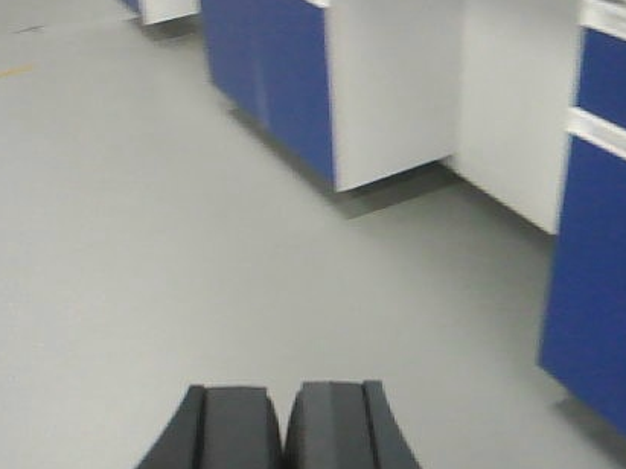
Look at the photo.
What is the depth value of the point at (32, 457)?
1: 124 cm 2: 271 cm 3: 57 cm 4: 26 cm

1

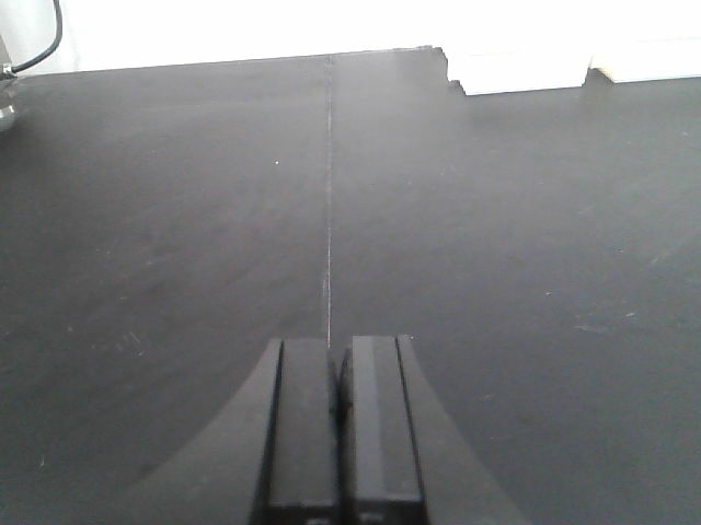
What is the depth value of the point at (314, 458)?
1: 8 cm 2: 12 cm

1

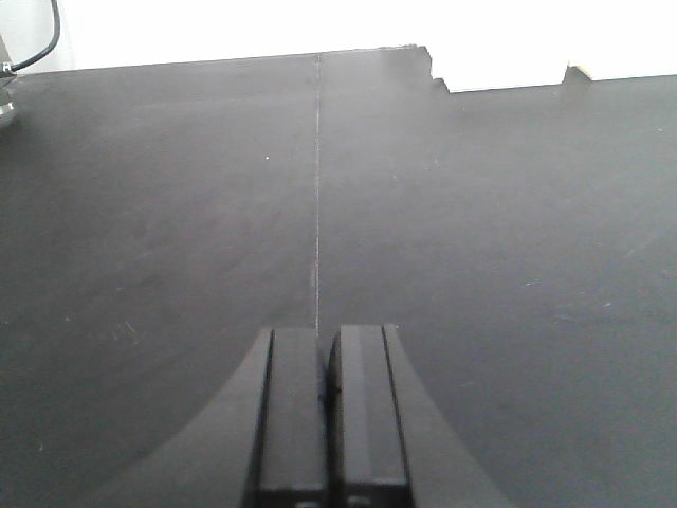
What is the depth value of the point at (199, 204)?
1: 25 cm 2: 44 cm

2

